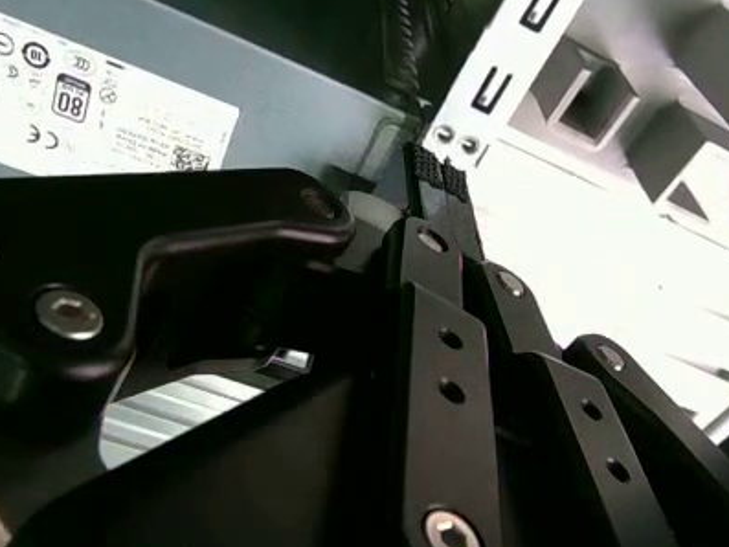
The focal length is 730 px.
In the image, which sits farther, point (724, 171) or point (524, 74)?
point (724, 171)

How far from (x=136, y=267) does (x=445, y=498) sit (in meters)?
0.045

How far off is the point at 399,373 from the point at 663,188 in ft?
0.964

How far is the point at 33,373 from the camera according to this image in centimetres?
6.9

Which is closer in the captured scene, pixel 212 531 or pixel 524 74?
pixel 212 531

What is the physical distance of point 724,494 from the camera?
10.5 cm

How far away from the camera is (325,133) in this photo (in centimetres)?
20.1

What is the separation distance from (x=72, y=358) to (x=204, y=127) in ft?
0.455

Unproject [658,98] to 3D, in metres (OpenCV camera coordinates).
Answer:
(0.143, -0.085, 0.358)

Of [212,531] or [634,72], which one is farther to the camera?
[634,72]

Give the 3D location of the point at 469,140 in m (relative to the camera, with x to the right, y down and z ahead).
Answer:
(0.026, -0.033, 0.186)

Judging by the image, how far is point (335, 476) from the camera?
0.079 m

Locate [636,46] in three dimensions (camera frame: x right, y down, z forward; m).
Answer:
(0.126, -0.105, 0.343)

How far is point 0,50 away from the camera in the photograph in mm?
188

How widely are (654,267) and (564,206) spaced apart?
0.238ft

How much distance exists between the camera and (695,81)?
0.328m

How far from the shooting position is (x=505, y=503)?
8.9 cm

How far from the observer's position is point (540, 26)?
0.555 feet

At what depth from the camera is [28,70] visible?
192mm

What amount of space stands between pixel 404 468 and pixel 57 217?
0.051 m

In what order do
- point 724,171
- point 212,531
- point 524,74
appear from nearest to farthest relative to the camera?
point 212,531
point 524,74
point 724,171

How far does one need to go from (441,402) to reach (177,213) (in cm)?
4.4

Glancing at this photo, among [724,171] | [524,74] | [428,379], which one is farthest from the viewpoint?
[724,171]
